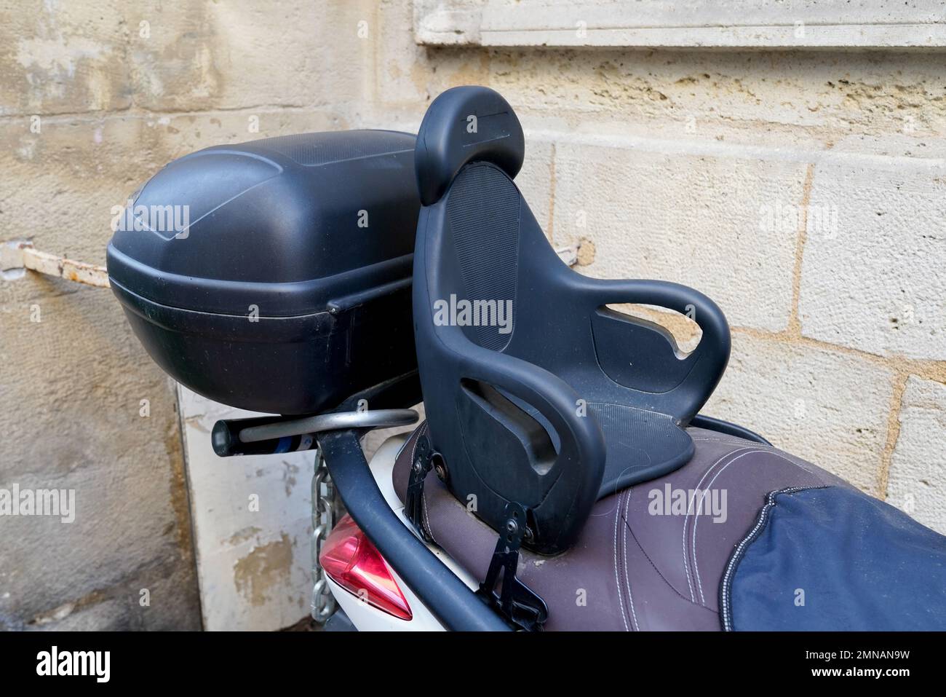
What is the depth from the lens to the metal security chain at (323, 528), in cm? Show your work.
Edge pixels: (322, 456), (322, 627)
Actual span across the view ≈ 32.9 cm
Span in the image = 627 - 456 = 171 px
Focal length ≈ 810 px
Distance from the camera = focal length * actual span / span in the image = 810 * 32.9 / 171 = 155.8 cm
